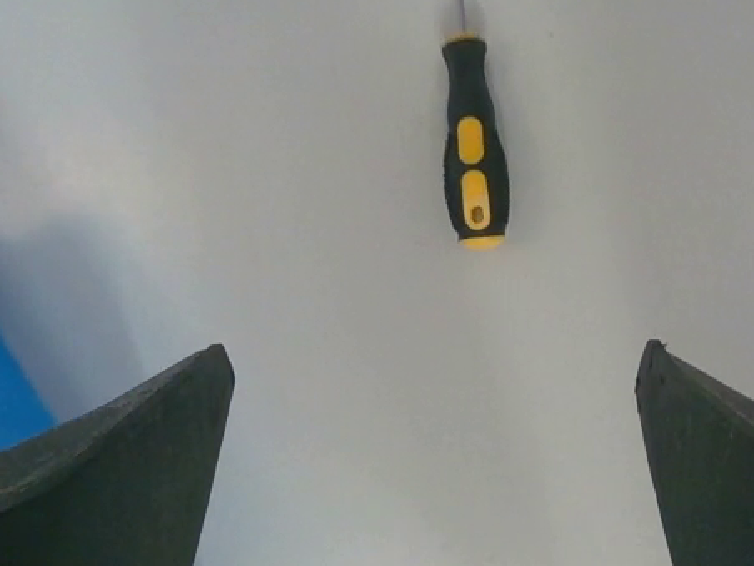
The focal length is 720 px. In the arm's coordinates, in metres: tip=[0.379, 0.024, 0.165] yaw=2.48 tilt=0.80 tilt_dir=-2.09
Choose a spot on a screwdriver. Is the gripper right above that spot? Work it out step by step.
Screwdriver: at (476, 161)
Going straight down, the gripper lands at: (490, 283)
Error right in the picture ≈ -0.003 m
Error up in the picture ≈ 0.050 m
Picture right, in the arm's axes = (cos(yaw), sin(yaw)) = (cos(2.48), sin(2.48)) = (-0.789, 0.614)
Picture up, in the arm's axes = (-sin(yaw), cos(yaw)) = (-0.614, -0.789)
Move = error right × picture right + error up × picture up = -0.003 × (-0.789, 0.614) + 0.050 × (-0.614, -0.789) = (-0.028, -0.041) m
Goal = tip + move = (0.379, 0.024) + (-0.028, -0.041) = (0.351, -0.017) m
Distance to move = √((-0.028)² + (-0.041)²) = 0.050 m
Lined up (within 0.02 m)? 0.050 ≥ 0.02, so no
